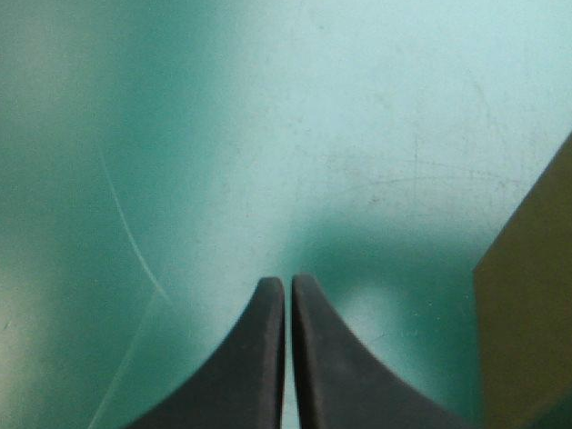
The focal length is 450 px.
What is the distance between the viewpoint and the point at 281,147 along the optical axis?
0.312m

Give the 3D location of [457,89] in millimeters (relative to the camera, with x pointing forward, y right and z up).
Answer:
(362, 139, 101)

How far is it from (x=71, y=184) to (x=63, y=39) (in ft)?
0.326

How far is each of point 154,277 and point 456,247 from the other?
0.209 m

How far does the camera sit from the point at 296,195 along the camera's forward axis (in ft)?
1.005

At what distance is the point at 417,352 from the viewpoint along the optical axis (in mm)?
302

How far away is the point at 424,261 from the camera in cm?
31.9

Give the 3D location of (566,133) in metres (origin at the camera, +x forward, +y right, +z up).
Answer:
(0.379, 0.235, 0.069)

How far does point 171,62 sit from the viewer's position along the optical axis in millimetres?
306

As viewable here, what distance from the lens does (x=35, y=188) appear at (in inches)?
10.49

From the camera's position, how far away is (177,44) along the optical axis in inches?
12.22

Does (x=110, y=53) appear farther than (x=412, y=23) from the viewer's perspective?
No

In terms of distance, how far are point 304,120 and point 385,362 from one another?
17.2 cm

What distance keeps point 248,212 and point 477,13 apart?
0.899ft

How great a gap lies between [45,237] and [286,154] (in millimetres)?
157

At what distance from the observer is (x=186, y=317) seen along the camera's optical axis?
0.271m

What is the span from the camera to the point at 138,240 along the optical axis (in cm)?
27.4

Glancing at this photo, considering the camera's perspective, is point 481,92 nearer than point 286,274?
No

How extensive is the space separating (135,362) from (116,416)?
0.028 metres

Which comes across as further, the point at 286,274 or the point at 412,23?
the point at 412,23

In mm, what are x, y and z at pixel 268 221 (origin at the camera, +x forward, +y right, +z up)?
(297, -11, -4)
